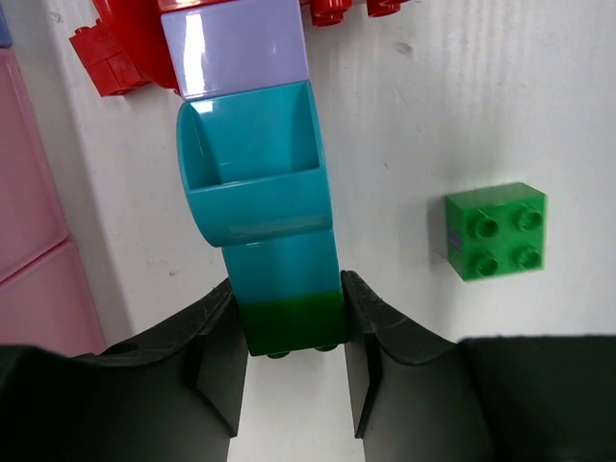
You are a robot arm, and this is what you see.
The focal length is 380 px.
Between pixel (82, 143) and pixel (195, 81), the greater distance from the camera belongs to pixel (82, 143).
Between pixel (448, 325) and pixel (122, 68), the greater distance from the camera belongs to pixel (448, 325).
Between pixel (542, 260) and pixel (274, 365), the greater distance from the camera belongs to pixel (274, 365).
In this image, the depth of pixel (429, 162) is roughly 15.0 centimeters.
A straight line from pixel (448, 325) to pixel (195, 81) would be 15.2 centimeters long.
